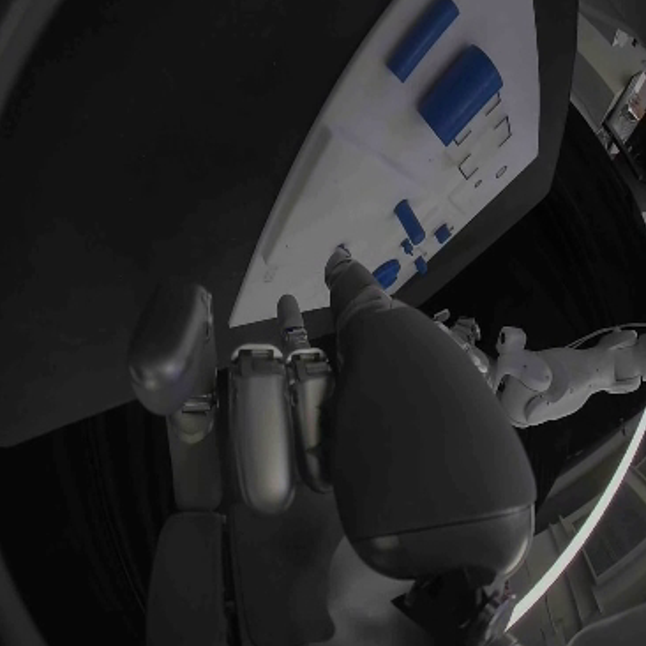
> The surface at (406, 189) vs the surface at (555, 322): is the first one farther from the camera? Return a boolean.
false
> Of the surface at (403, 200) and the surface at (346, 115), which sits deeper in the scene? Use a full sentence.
Of the surface at (403, 200) and the surface at (346, 115), the one with the larger depth is the surface at (403, 200).
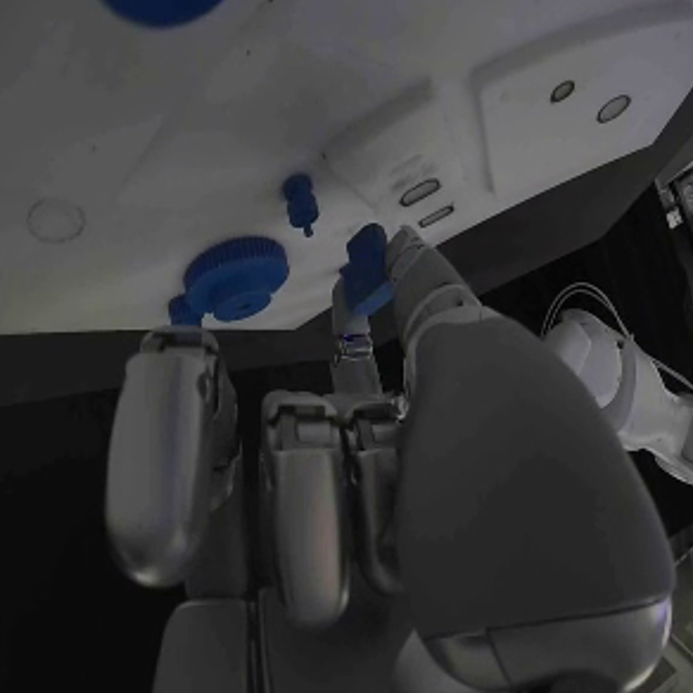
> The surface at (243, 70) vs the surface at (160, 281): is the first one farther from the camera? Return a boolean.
false
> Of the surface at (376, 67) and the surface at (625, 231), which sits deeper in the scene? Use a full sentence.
Of the surface at (376, 67) and the surface at (625, 231), the one with the larger depth is the surface at (625, 231).
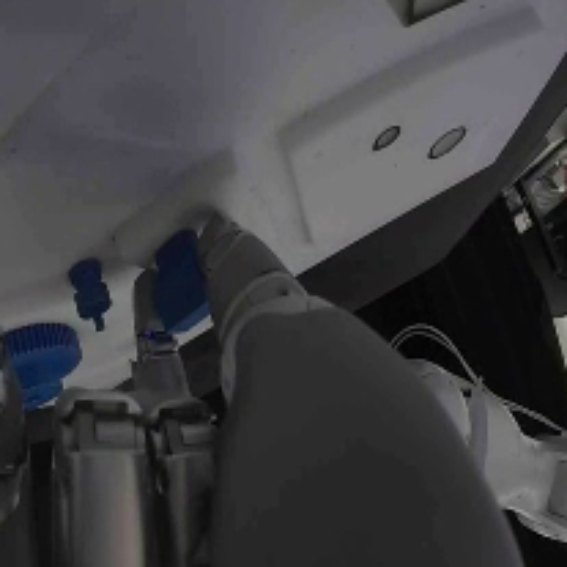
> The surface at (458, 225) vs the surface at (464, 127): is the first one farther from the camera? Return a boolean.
true
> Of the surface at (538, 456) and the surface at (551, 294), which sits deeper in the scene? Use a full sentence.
Of the surface at (538, 456) and the surface at (551, 294), the one with the larger depth is the surface at (551, 294).
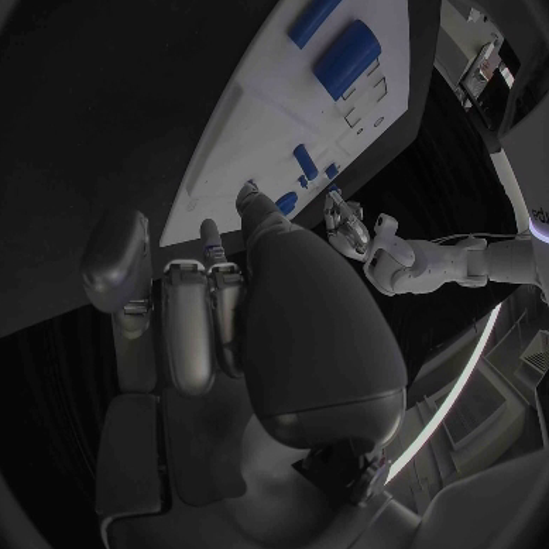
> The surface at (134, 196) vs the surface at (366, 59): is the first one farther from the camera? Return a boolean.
true
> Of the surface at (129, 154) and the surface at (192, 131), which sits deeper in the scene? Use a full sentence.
Of the surface at (129, 154) and the surface at (192, 131), the one with the larger depth is the surface at (192, 131).
